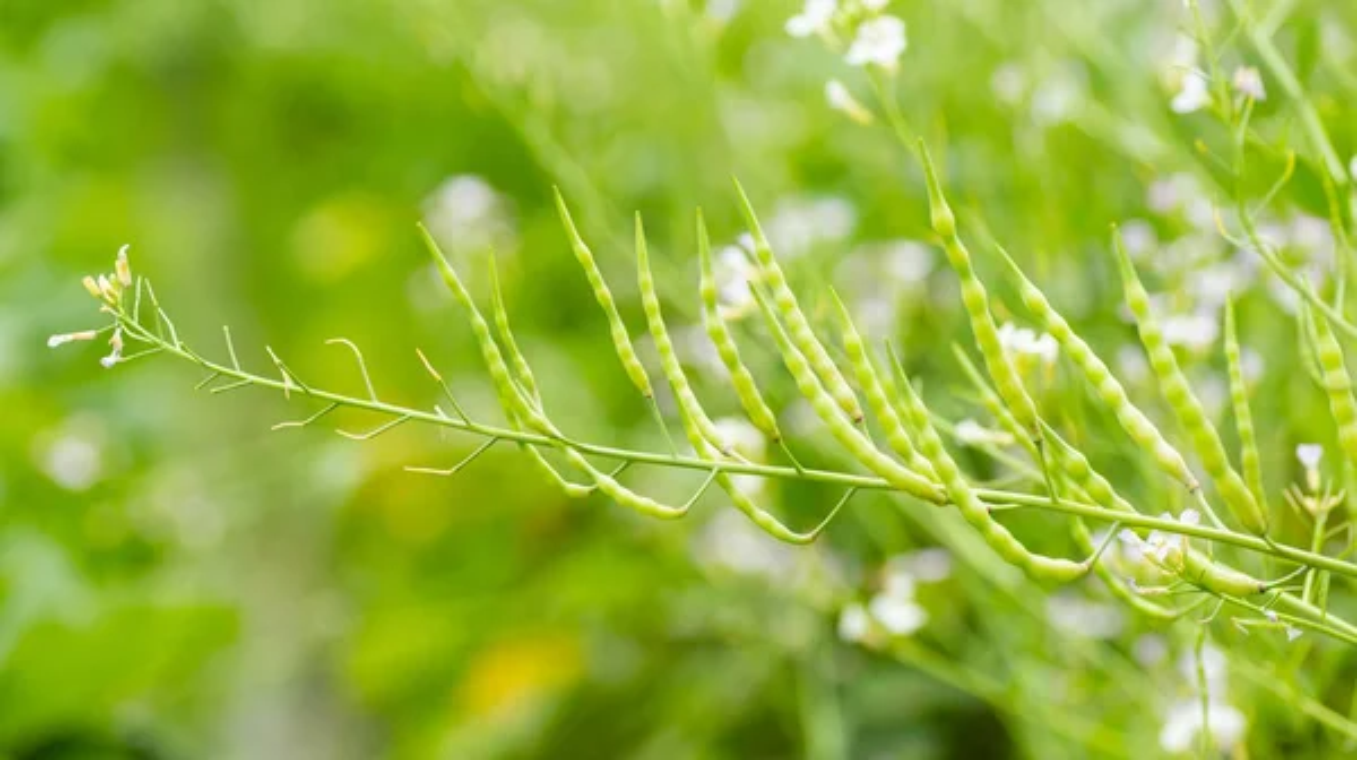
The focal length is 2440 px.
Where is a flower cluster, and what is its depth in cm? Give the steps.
Pixel: (109, 306)
Edge pixels: (100, 363), (125, 247)
Apparent size = √((125 − 100)² + (363 − 247)²) = 119 px
Physical size ≈ 1.9 cm
Distance from the camera = focal length × physical size ÷ apparent size = 2440 × 1.9 ÷ 119 = 39.0 cm
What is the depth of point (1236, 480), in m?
0.36
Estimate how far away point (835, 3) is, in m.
0.48
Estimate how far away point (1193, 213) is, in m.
0.56
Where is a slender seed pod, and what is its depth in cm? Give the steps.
Pixel: (695, 410)
Edge pixels: (636, 216), (785, 541)
Apparent size = √((785 − 636)² + (541 − 216)²) = 358 px
Physical size ≈ 5.6 cm
Distance from the camera = focal length × physical size ÷ apparent size = 2440 × 5.6 ÷ 358 = 38.2 cm
